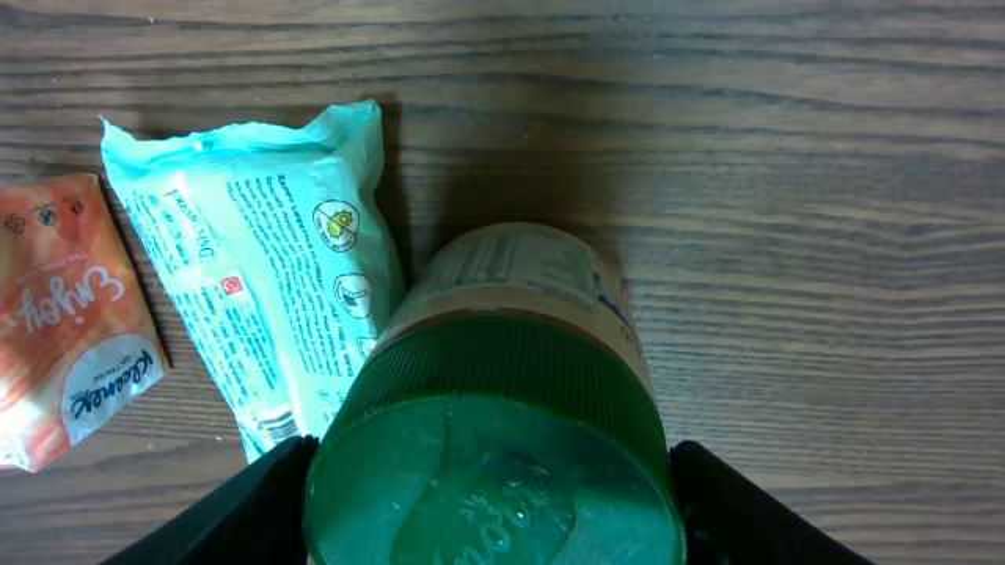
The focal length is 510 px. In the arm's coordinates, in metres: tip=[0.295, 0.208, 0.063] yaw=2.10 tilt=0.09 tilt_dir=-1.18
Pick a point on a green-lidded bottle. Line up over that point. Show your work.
Green-lidded bottle: at (490, 463)
Going straight down, the gripper lands at: (497, 467)
Error right in the image ≈ 0.000 m
Error up in the image ≈ 0.013 m
Image right, in the arm's axes = (cos(yaw), sin(yaw)) = (cos(2.10), sin(2.10)) = (-0.505, 0.863)
Image up, in the arm's axes = (-sin(yaw), cos(yaw)) = (-0.863, -0.505)
Move = error right * image right + error up * image up = 0.000 * (-0.505, 0.863) + 0.013 * (-0.863, -0.505) = (-0.011, -0.007) m
New position = tip + move = (0.295, 0.208) + (-0.011, -0.007) = (0.284, 0.201) m
Length of the move = sqrt((-0.011)^2 + (-0.007)^2) = 0.013 m
Lined up before the move (within 0.02 m)? 0.013 < 0.02, so yes
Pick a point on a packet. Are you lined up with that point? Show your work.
Packet: at (245, 195)
Going straight down, the gripper lands at: (497, 467)
Error right in the image ≈ -0.066 m
Error up in the image ≈ 0.039 m
Image right, in the arm's axes = (cos(yaw), sin(yaw)) = (cos(2.10), sin(2.10)) = (-0.505, 0.863)
Image up, in the arm's axes = (-sin(yaw), cos(yaw)) = (-0.863, -0.505)
Move = error right * image right + error up * image up = -0.066 * (-0.505, 0.863) + 0.039 * (-0.863, -0.505) = (0.000, -0.077) m
New position = tip + move = (0.295, 0.208) + (0.000, -0.077) = (0.295, 0.131) m
Length of the move = sqrt(0.000^2 + (-0.077)^2) = 0.077 m
Lined up (within 0.02 m)? 0.077 >= 0.02, so no
